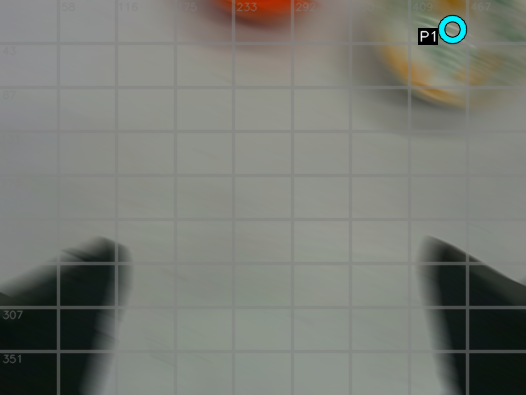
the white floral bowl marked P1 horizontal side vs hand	right
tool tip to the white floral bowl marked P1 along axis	29.8 centimetres
